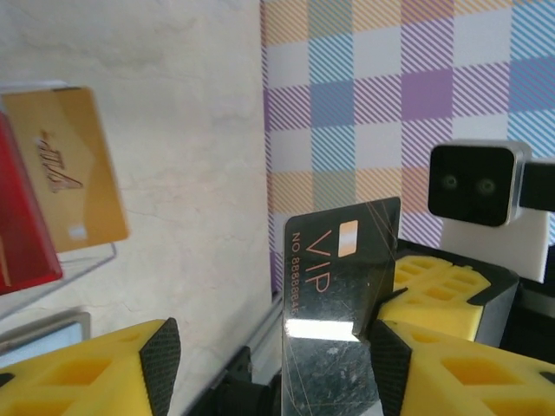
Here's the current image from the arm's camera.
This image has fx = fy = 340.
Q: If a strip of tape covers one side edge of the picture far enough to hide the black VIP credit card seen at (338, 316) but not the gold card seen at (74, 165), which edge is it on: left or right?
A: Right.
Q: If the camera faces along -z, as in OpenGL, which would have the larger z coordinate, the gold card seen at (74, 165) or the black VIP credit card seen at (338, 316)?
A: The black VIP credit card.
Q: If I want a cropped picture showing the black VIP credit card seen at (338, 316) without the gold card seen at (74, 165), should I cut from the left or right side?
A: Left.
